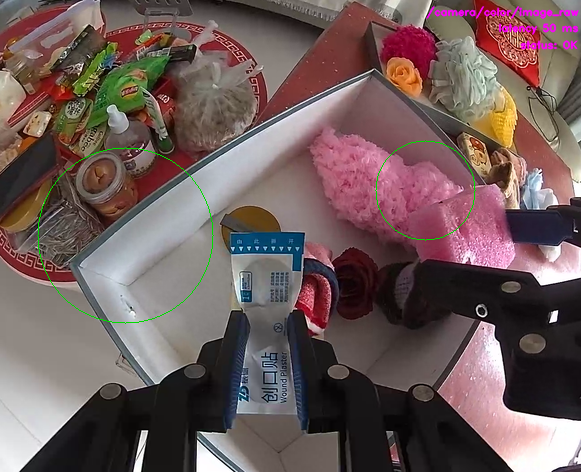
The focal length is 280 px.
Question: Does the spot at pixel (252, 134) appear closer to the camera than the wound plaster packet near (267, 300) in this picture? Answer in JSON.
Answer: {"value": false}

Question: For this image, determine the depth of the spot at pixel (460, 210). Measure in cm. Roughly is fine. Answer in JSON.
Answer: {"value_cm": 10}

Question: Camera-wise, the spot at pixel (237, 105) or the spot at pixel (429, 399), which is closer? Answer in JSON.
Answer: {"value": "spot at pixel (429, 399)"}

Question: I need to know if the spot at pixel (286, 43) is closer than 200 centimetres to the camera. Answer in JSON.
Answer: {"value": true}

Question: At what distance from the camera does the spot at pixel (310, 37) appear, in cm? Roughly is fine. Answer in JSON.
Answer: {"value_cm": 112}

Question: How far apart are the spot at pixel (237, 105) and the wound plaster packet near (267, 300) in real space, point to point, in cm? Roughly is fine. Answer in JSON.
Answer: {"value_cm": 41}

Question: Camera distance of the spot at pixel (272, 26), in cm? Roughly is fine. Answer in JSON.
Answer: {"value_cm": 111}

